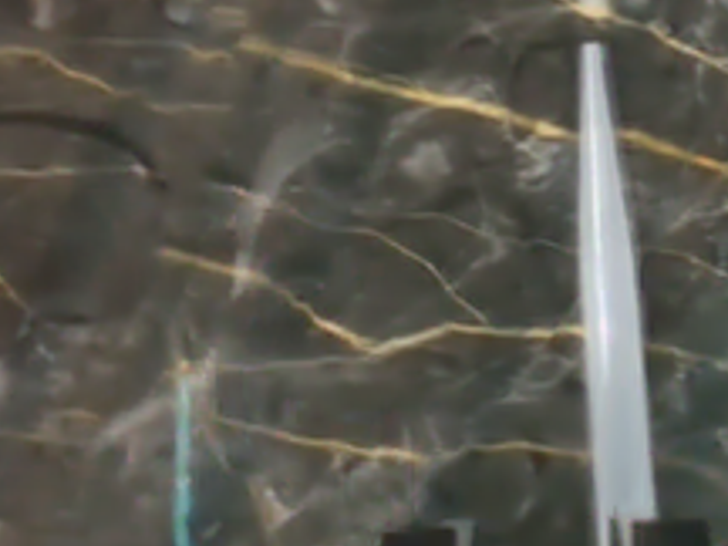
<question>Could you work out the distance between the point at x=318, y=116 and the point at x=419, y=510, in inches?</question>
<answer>Approximately 3 in.</answer>
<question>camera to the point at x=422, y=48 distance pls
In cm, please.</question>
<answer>Approximately 28 cm.</answer>
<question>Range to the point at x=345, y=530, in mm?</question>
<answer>Approximately 291 mm.</answer>
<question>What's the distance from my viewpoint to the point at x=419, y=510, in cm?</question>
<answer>Approximately 29 cm.</answer>
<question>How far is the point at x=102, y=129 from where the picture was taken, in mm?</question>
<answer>Approximately 282 mm.</answer>
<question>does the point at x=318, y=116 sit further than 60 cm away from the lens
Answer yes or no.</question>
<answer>No.</answer>
